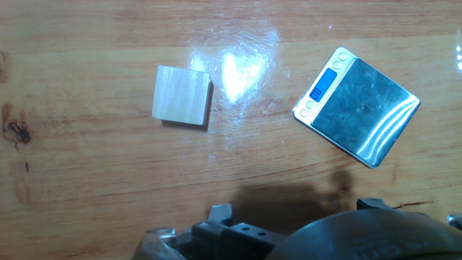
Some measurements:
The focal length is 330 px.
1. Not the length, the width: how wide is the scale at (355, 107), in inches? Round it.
5in
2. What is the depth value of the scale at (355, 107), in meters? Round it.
0.41m
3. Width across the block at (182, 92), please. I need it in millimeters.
60mm
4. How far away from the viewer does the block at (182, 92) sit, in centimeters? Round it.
37cm
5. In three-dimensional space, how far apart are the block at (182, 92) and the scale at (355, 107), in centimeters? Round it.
21cm
